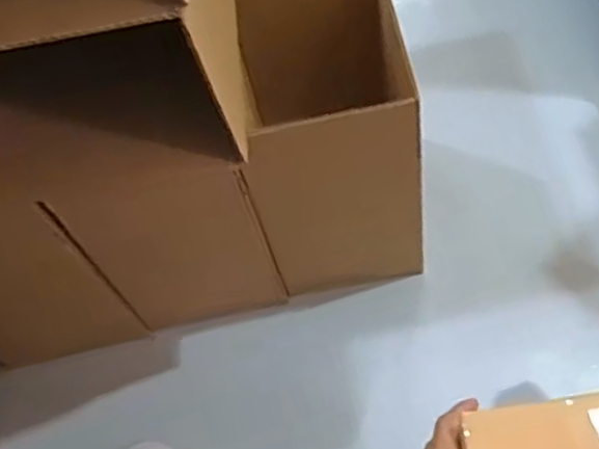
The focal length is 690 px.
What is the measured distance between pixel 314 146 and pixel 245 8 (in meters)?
0.28

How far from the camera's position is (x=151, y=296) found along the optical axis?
3.125 feet

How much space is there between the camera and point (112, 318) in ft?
3.15

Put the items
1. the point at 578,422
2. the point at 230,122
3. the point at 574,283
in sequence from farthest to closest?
1. the point at 574,283
2. the point at 230,122
3. the point at 578,422

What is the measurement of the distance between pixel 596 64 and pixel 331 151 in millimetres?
601

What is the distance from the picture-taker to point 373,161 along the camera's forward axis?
2.565 feet

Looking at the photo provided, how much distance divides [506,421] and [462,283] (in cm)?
47.1

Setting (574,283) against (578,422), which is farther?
(574,283)

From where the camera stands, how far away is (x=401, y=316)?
3.263ft

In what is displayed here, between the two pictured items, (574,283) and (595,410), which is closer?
(595,410)

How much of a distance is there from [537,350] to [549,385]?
4.8 cm

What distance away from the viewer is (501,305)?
95.5 centimetres

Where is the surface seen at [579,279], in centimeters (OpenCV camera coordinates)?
(39.7, 7.8, 94.3)

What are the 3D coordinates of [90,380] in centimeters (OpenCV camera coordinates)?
(-28.4, 21.6, 99.2)

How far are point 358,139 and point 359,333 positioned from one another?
0.35 metres

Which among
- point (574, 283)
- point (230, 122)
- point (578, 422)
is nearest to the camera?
point (578, 422)

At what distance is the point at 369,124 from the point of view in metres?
0.73

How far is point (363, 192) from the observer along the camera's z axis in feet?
2.71

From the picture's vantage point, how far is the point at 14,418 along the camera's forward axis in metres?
0.97

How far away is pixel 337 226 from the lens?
0.87m

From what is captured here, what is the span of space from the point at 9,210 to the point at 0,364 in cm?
27.6

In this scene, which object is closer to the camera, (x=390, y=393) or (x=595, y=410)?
(x=595, y=410)

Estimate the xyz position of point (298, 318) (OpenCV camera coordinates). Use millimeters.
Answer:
(1, 137, 1014)
